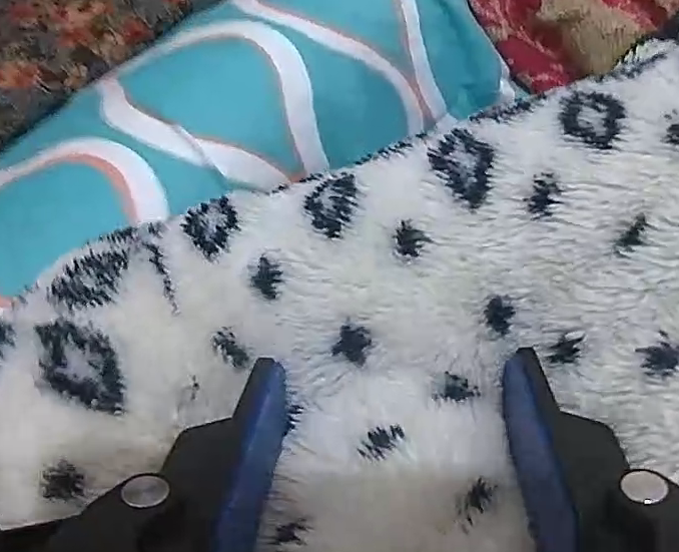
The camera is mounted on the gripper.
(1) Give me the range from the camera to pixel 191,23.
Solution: 30.8 cm, roughly.
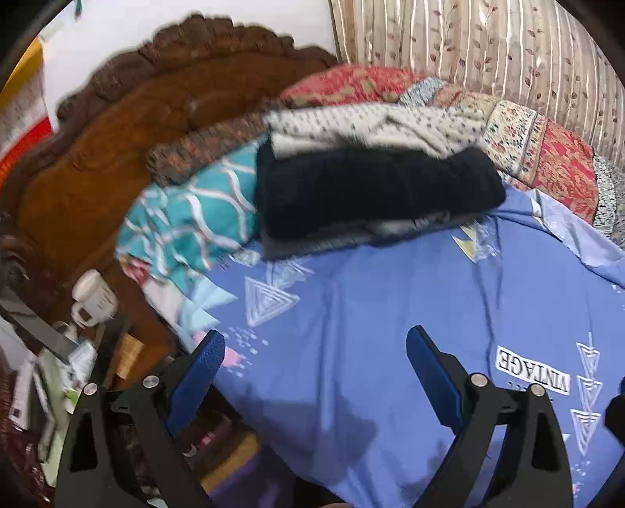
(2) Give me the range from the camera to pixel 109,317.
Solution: 36.6 cm, roughly.
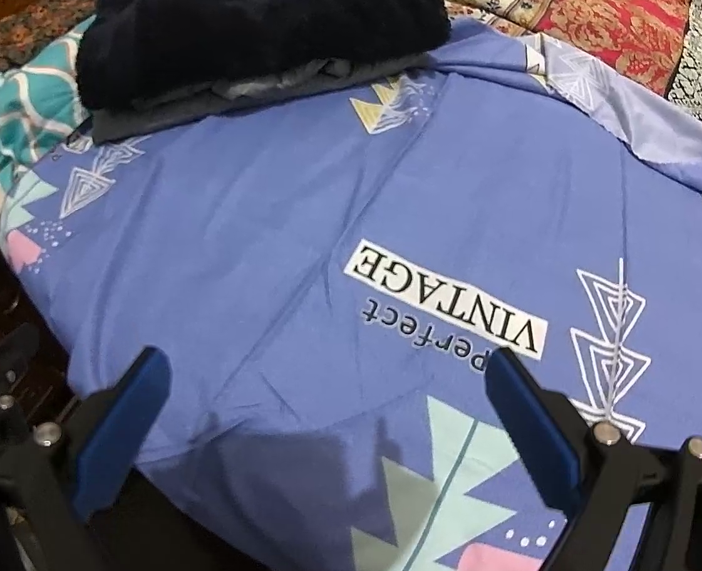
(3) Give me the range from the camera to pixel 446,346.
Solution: 27.5 cm, roughly.
